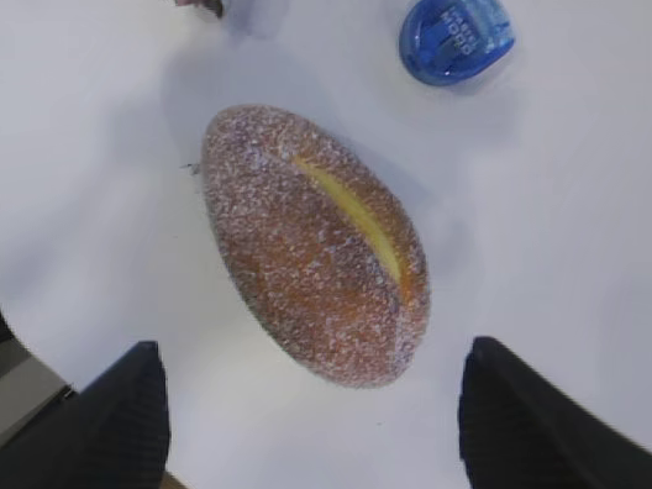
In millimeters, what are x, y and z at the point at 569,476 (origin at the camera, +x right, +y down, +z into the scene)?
(30, 29, 77)

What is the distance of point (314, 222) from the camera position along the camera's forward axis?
0.19 metres

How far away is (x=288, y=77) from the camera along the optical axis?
0.781 ft

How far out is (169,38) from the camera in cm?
23.1

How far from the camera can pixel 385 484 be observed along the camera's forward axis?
0.27m

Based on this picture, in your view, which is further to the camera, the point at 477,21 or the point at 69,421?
the point at 477,21

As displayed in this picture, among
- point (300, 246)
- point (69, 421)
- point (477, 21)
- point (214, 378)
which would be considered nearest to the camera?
point (69, 421)

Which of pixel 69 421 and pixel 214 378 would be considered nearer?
pixel 69 421

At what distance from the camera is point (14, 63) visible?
0.739 feet

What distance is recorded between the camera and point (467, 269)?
25.8 centimetres

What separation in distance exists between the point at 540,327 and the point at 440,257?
0.06 m

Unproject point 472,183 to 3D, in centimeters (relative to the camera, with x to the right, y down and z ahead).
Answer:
(6.1, -2.6, 25.3)

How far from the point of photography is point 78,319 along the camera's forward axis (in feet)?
0.79

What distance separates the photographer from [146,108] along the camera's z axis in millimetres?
233

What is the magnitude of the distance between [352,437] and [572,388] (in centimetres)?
9.9

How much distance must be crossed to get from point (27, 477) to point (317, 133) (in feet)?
0.49

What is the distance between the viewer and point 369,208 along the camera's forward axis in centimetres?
19.8

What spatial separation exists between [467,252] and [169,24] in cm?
15.1

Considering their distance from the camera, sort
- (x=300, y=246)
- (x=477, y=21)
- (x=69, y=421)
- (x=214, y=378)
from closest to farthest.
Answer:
(x=69, y=421) < (x=300, y=246) < (x=477, y=21) < (x=214, y=378)

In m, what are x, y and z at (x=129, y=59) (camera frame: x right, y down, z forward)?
(-0.075, -0.071, 0.230)

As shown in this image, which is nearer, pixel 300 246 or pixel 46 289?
pixel 300 246

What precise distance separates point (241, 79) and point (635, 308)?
0.20 meters

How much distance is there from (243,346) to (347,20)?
13.8 cm
